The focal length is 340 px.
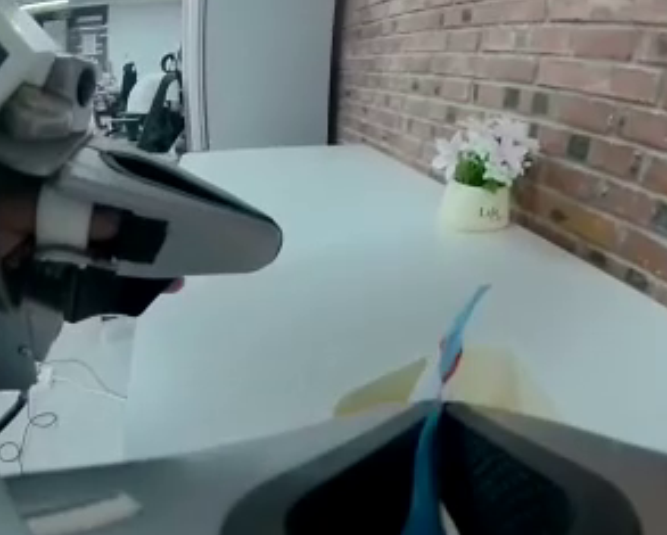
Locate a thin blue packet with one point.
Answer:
(420, 527)

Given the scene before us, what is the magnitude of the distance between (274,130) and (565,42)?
1131 mm

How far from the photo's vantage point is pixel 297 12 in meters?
1.13

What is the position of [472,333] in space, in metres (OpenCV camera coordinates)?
(0.139, 0.070, 0.330)

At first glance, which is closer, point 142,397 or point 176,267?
point 176,267

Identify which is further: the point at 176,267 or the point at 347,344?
the point at 347,344

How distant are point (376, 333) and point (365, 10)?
121.2 cm

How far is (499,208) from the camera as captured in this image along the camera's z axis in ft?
1.71

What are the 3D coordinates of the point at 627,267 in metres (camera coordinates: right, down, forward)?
(0.429, 0.008, 0.388)

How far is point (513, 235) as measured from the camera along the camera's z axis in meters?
0.52

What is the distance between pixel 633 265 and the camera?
0.38 m

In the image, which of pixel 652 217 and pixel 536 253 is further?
pixel 536 253

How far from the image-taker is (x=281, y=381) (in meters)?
0.30

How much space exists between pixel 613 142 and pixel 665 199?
4.66 inches

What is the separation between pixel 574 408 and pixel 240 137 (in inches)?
53.64

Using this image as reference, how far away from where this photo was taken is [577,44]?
1.247 ft

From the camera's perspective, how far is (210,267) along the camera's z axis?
0.15 metres

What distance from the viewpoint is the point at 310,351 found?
329 mm
